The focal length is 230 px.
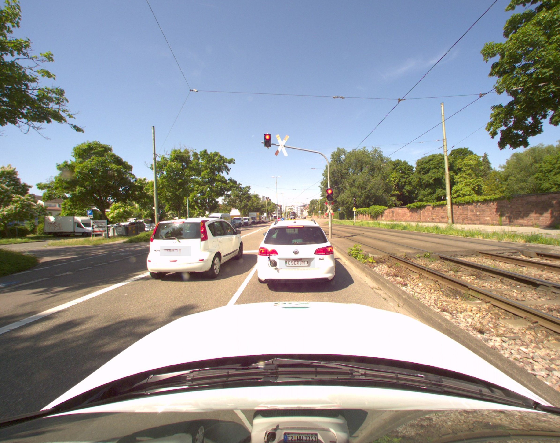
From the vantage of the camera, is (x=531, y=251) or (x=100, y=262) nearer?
(x=531, y=251)

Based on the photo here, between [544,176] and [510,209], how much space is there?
191 ft

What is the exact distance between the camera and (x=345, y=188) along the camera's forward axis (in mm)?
54658

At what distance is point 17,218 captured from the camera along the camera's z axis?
2894 cm

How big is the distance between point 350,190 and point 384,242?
42.3m

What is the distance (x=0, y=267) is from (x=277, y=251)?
1035 centimetres

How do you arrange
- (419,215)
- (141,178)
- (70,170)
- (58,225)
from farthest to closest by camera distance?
(141,178)
(58,225)
(419,215)
(70,170)

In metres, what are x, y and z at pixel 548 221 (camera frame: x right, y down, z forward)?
(15.34, 0.02, 12.33)

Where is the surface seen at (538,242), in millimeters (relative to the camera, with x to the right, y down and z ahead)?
(9417, 752, 7901)

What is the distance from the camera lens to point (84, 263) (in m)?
9.68

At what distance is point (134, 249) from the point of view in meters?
13.9

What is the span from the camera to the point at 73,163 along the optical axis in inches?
883

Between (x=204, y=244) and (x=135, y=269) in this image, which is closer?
(x=204, y=244)

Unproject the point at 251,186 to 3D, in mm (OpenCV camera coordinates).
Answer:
(-7143, -8771, 57439)

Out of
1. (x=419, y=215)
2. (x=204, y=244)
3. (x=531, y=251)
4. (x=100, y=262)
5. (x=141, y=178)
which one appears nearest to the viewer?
(x=204, y=244)

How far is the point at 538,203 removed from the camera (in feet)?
41.9

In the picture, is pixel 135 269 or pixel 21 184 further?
pixel 21 184

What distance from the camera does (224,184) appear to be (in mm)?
32574

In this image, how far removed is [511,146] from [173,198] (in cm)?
2736

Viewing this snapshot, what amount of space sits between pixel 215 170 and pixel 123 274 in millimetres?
29689

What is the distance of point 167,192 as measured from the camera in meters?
22.7

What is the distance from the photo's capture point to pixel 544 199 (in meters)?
12.4

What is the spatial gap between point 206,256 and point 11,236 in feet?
142
